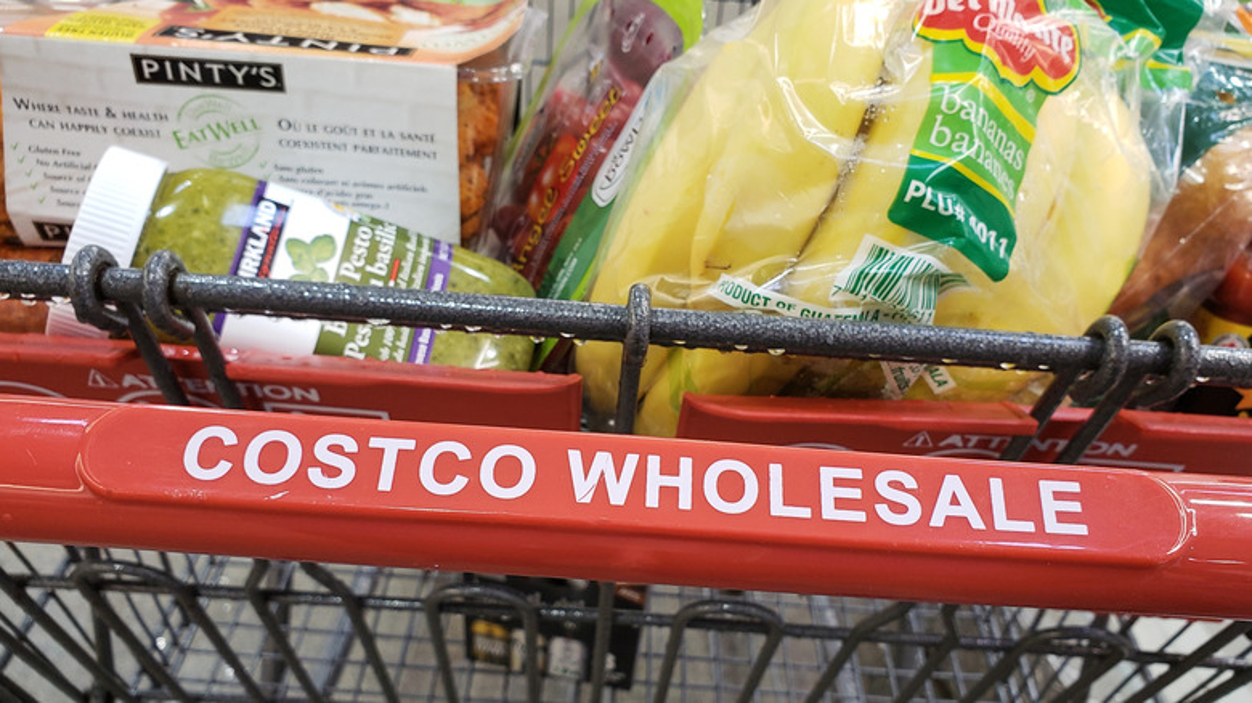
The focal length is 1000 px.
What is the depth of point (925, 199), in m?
0.296
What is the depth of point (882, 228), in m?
0.303
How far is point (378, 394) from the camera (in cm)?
31.9
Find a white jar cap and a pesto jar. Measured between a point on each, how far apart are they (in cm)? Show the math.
White jar cap: at (109, 220), depth ≈ 33.0 cm
Pesto jar: at (294, 254), depth ≈ 34.9 cm
Difference across the image ≈ 5.5 cm
Depth difference = 34.9 - 33.0 = 1.9 cm
Total distance = √(difference across the image² + depth difference²) = √(5.5² + 1.9²) = 5.8 cm
